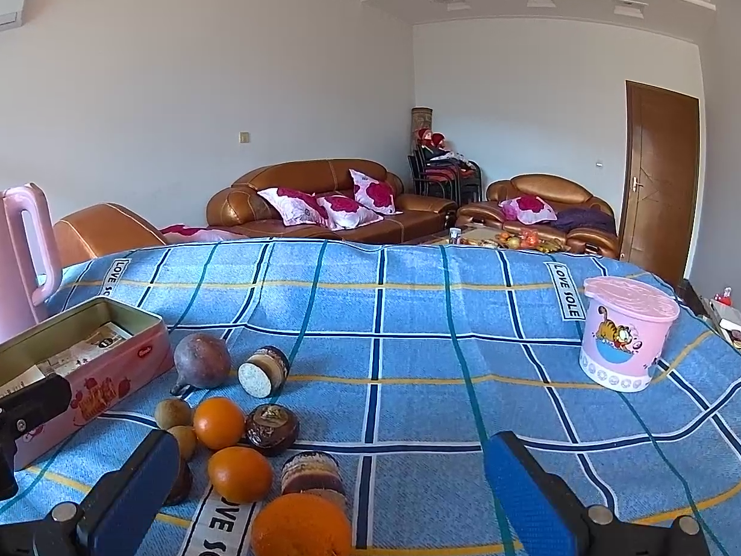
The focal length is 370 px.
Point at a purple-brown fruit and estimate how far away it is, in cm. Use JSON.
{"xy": [203, 364], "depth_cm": 27.9}
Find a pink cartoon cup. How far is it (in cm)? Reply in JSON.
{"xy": [632, 317], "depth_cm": 23.3}
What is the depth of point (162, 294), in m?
0.456
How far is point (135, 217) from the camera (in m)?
1.201
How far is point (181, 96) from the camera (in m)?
2.069
